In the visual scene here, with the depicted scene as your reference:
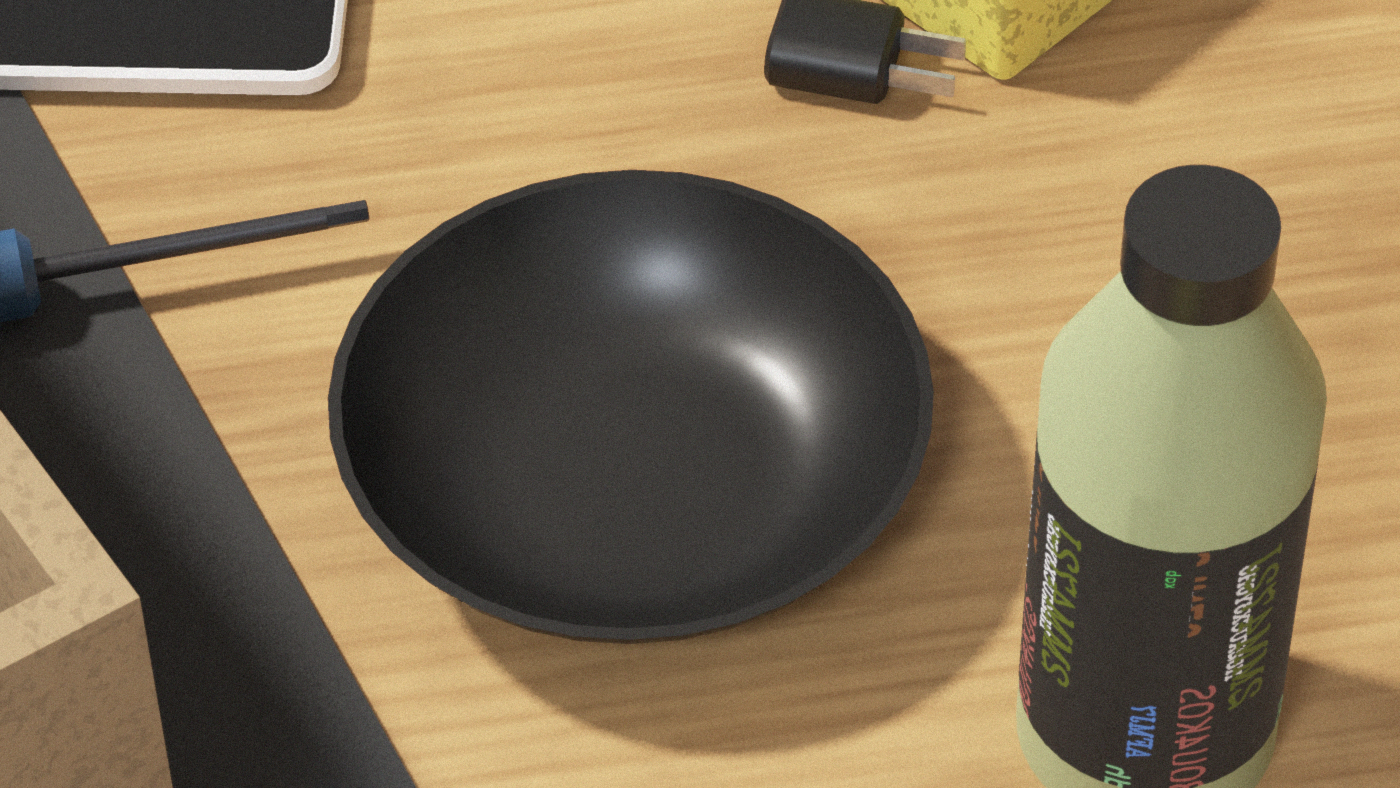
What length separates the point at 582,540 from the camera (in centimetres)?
103.7

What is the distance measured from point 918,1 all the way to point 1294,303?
125 millimetres

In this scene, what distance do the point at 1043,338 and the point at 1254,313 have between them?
19.1 cm

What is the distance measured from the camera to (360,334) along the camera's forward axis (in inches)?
41.04

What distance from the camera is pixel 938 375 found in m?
1.072

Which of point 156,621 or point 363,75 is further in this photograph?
point 363,75

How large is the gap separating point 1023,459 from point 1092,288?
5.5cm

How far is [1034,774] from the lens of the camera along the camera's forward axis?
39.39 inches

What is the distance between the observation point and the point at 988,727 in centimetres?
100.9

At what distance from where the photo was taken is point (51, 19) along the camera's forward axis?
1.133 metres

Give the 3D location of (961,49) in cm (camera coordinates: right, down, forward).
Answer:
(6.4, -8.4, 112.6)

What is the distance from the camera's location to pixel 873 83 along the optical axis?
1116mm

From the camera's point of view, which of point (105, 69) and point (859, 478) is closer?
point (859, 478)

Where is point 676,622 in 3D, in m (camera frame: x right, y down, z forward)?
(-0.005, 0.050, 1.011)

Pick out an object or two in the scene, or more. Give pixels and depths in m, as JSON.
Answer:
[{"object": "bowl", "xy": [630, 405], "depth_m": 1.062}]

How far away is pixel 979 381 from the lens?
1.071 metres

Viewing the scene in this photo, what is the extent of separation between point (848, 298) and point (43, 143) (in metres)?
0.207
